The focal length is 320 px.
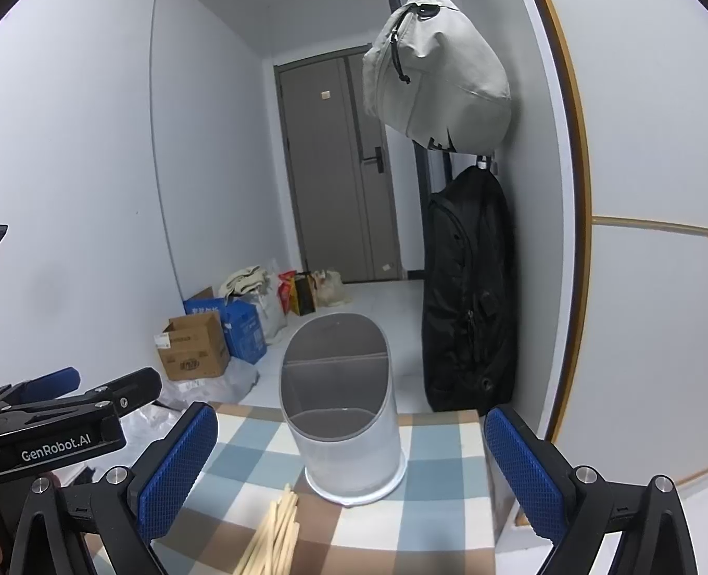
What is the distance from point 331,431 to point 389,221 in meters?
2.299

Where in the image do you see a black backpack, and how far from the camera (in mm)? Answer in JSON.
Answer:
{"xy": [468, 294], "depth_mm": 448}

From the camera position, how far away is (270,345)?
165.1 centimetres

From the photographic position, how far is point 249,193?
203.6cm

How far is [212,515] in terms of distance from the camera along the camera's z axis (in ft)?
0.852

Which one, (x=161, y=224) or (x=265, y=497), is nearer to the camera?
(x=265, y=497)

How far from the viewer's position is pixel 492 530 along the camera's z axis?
0.685ft

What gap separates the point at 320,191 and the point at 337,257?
56.2cm

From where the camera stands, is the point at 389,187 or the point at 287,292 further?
the point at 389,187

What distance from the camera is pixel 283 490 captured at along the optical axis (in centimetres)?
30.0

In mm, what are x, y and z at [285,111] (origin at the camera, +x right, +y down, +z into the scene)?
(-562, -1471, 2338)

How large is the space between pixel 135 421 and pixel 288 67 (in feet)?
8.824

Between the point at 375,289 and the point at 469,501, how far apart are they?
2.155m

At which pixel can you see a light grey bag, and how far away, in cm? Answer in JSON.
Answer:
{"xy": [442, 81], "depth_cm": 35.2}

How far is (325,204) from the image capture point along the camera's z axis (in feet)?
8.278

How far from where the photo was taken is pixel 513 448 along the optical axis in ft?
0.258

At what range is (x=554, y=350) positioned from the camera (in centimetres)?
32.0

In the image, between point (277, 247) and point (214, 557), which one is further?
point (277, 247)

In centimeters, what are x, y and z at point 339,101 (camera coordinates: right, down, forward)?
(-11.6, -148.3, 223.6)
